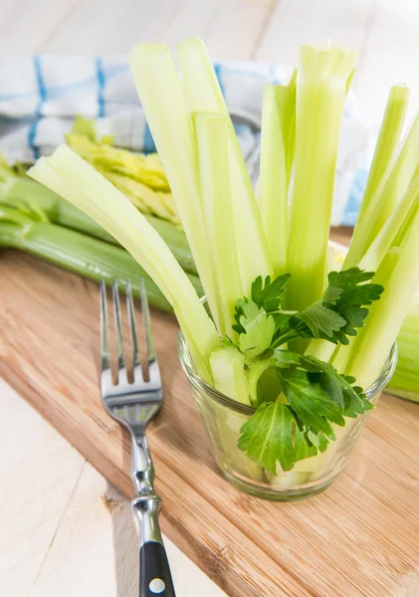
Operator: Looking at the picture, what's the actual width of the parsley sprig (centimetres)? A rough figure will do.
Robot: 5 cm
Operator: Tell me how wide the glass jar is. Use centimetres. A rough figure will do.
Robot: 8 cm
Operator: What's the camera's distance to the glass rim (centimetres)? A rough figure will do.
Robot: 37 cm
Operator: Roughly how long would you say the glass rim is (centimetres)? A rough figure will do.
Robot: 8 cm
